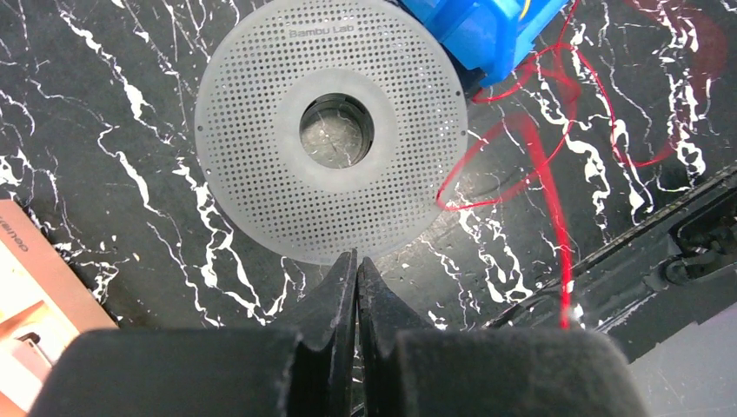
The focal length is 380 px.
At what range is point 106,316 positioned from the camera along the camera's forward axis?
1.043 feet

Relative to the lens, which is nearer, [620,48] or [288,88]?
[288,88]

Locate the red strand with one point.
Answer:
[556, 200]

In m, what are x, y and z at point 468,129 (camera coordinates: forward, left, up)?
(0.354, -0.101, 0.079)

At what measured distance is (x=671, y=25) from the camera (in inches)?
14.69

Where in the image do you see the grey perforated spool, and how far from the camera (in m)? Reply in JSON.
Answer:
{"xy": [262, 174], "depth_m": 0.271}

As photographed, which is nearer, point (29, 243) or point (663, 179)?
point (29, 243)

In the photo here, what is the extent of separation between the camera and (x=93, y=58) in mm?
306

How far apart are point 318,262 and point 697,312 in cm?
42.8

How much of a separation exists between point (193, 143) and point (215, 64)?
3.56 inches

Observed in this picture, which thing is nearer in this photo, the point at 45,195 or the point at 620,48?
the point at 45,195

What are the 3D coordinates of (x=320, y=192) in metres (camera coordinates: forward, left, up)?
(0.275, 0.030, 0.014)

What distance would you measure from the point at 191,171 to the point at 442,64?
225 millimetres

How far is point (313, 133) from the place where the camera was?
1.099ft

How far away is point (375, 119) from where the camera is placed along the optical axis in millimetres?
277

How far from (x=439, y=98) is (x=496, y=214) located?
0.143 meters

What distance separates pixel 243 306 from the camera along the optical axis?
1.119 ft

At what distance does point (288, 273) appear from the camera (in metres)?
0.344

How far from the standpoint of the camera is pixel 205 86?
25.7 centimetres
